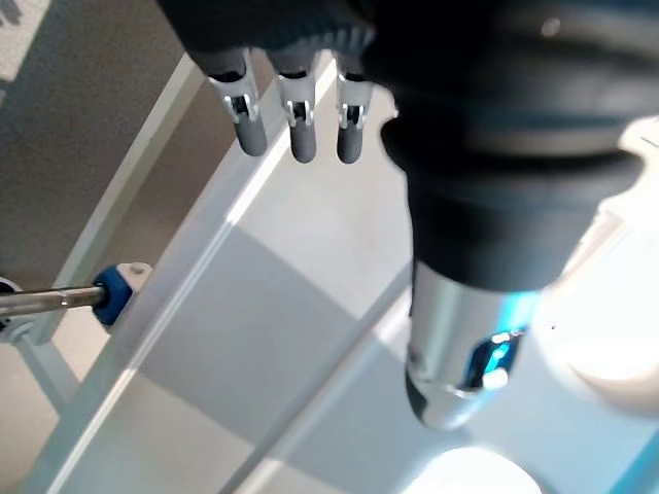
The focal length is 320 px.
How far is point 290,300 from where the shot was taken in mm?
223

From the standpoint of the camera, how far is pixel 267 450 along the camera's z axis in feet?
0.701

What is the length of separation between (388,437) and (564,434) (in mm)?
93

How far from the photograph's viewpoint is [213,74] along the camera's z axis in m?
0.108

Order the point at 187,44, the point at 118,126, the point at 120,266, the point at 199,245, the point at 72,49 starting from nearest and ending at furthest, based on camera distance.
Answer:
1. the point at 187,44
2. the point at 199,245
3. the point at 120,266
4. the point at 72,49
5. the point at 118,126

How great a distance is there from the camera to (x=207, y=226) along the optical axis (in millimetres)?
268

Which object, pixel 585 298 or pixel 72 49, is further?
pixel 72 49

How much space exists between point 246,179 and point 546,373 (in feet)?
0.761

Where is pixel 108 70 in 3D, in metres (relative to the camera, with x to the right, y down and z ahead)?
(-0.376, -0.320, 0.528)

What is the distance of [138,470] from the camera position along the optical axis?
9.95 inches

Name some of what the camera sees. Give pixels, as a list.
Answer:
- blue-capped rod (111, 293)

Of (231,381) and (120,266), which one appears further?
(120,266)

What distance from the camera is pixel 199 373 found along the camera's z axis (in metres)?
0.242

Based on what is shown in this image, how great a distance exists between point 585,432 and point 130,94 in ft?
2.450

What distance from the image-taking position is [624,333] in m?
0.179

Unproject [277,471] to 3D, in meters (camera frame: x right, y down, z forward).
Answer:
(-0.039, 0.136, 0.210)

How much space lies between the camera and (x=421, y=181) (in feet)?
0.201

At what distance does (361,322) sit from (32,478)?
0.417 meters
